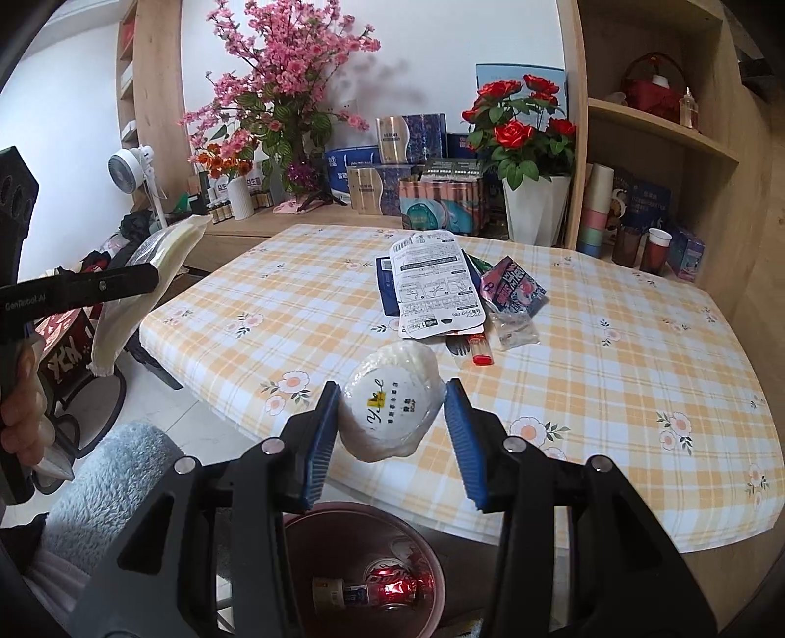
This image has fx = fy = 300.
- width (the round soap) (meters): 0.04
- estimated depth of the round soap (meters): 0.11
